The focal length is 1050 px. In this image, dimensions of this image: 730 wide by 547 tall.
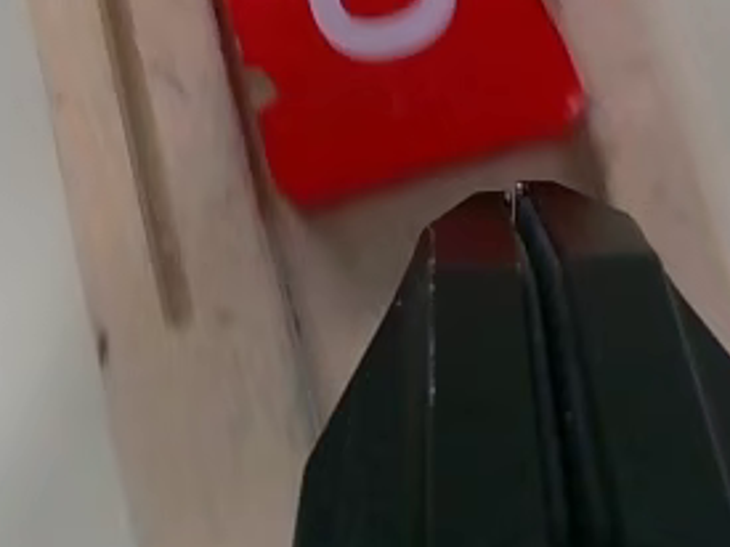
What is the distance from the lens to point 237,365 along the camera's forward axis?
10.2cm

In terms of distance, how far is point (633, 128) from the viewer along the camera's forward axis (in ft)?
0.318

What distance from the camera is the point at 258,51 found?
0.101 meters

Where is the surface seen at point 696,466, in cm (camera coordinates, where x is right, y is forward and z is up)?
(1.9, 6.0, -1.1)

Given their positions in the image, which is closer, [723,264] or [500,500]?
[500,500]

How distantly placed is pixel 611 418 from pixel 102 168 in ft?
0.206

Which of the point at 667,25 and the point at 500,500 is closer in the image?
the point at 500,500

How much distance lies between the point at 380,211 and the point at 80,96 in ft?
0.106

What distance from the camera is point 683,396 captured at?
0.209 ft

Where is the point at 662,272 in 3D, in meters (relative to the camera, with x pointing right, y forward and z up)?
(0.021, 0.073, 0.000)

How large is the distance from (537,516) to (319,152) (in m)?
0.050

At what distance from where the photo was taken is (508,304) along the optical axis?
7.0 centimetres

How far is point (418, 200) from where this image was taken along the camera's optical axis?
0.103 metres

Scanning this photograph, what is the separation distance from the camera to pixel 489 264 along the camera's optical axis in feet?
0.240

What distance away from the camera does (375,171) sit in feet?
0.326

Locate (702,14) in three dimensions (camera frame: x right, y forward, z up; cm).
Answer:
(3.6, 10.7, 2.7)

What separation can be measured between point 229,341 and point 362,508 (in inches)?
1.67

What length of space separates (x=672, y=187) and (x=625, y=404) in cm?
4.0

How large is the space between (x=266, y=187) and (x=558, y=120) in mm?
29

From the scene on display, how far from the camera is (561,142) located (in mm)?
102
